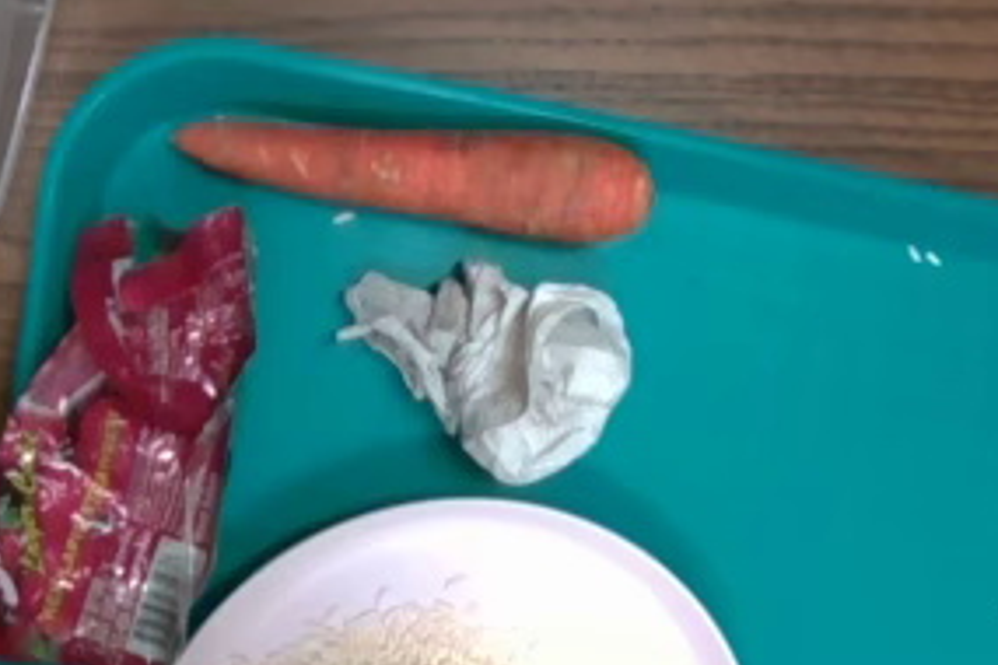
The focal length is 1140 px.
**Horizontally in the camera view, the space between the carrot and the red wrapper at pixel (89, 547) lies on which side of the red wrapper, right or left?**
right

**If the red wrapper were pushed a little toward the right edge of the frame, would it get farther from the centre?**
no

